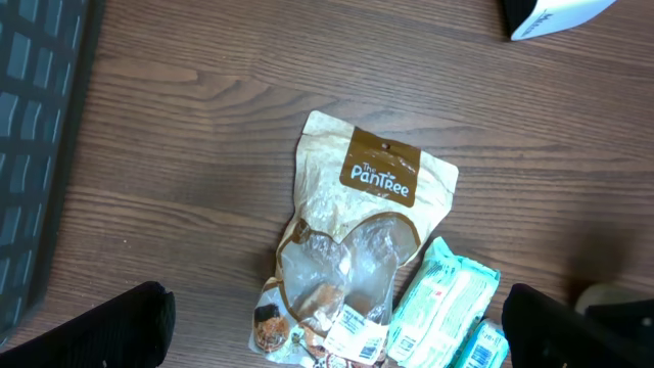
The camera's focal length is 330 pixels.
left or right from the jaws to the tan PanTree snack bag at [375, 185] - Right
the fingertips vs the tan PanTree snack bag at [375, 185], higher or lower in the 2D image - Lower
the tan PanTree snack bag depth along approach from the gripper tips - 0.186 m
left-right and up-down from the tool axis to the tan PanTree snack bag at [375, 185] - 0.041 m to the right, then 0.054 m down
